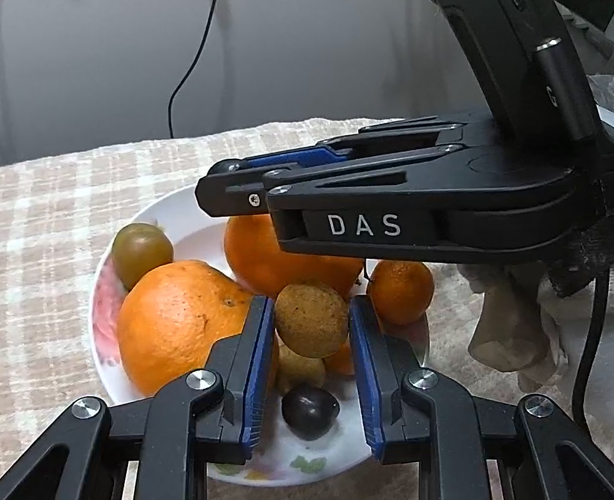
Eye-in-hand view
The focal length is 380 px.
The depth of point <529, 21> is 67 millimeters.
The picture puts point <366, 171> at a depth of 103 millimeters.
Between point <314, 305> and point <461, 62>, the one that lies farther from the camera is point <461, 62>.
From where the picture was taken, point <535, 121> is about 79 millimeters away.
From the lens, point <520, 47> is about 71 millimeters away.
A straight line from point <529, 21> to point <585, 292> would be 93 millimeters long.
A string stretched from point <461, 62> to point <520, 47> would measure 617 millimeters.
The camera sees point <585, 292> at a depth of 109 millimeters.
